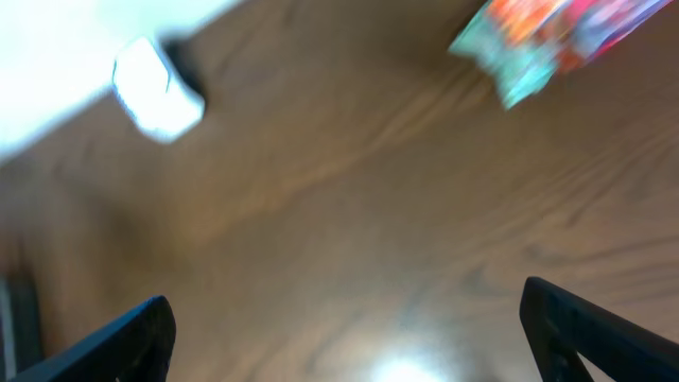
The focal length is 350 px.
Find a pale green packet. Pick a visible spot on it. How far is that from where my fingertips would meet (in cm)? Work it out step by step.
Where the fingertips would meet: pixel (335, 316), depth ≈ 9.5 cm
Pale green packet: pixel (522, 65), depth ≈ 39.5 cm
Forward = object depth − fingertip depth = 39.5 − 9.5 = 30.0 cm
Right of the fingertips ≈ 21.5 cm
Down from the fingertips ≈ -17.8 cm
Total distance = √(forward² + right² + down²) = √(30.0² + 21.5² + (-17.8)²) = 41.0 cm
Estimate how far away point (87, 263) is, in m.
0.591
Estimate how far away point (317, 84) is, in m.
0.504
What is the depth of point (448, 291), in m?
0.409
